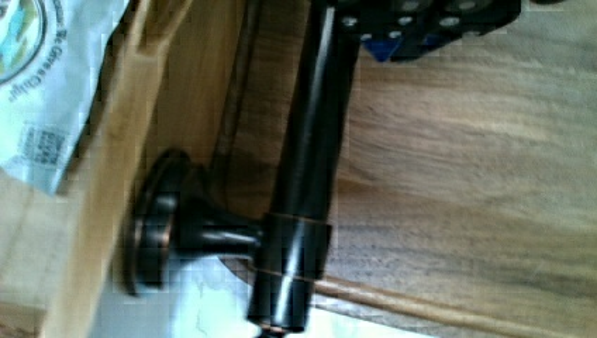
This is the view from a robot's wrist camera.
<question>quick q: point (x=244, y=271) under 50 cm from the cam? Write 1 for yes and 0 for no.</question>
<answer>1</answer>
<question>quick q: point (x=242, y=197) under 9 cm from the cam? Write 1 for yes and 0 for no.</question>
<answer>0</answer>
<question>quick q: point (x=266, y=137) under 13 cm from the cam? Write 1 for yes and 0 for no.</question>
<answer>0</answer>
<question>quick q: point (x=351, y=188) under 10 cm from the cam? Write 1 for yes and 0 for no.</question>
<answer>0</answer>
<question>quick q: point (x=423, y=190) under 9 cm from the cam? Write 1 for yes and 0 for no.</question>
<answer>0</answer>
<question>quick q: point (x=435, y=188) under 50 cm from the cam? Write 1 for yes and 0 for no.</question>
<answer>1</answer>
